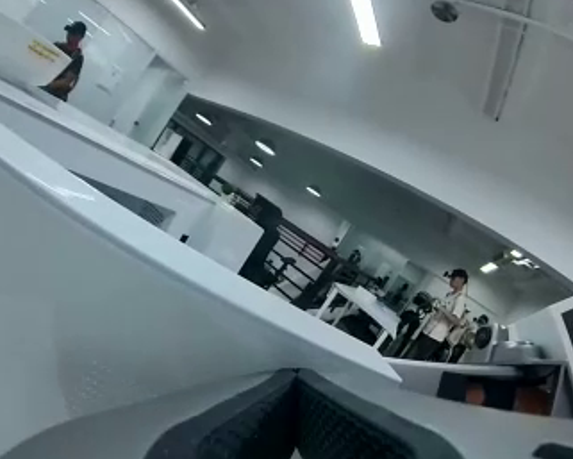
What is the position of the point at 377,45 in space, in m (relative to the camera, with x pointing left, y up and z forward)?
(-0.804, 1.663, 2.096)

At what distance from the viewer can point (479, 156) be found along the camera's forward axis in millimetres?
2607

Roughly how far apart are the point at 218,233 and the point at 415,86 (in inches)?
142.32

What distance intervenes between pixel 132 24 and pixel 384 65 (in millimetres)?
4167

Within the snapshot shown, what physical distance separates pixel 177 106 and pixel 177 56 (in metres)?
0.993

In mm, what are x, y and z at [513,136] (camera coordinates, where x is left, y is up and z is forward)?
(-2558, 1083, 2431)

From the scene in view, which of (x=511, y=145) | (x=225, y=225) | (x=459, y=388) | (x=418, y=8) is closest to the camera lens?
(x=459, y=388)

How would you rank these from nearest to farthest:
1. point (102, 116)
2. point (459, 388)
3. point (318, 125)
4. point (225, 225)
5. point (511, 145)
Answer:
point (459, 388) → point (225, 225) → point (511, 145) → point (318, 125) → point (102, 116)

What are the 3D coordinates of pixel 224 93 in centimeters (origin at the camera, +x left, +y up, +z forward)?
(111.0, 240.9, 446.5)

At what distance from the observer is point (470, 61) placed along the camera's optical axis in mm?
2271

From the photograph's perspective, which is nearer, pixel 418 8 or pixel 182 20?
pixel 418 8

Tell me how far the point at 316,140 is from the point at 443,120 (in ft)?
5.299

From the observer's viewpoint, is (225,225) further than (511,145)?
No

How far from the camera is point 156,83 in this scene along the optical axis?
182.67 inches

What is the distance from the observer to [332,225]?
4.581 m

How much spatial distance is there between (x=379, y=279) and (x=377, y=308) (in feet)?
5.612

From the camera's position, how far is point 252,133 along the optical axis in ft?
17.645

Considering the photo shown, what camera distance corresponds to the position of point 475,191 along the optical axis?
2.599m

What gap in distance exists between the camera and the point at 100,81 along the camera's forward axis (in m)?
3.788

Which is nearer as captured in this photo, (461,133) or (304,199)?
(461,133)

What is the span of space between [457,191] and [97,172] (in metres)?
3.251

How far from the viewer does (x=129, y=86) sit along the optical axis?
425.3 centimetres

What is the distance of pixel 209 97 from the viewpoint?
4616 millimetres
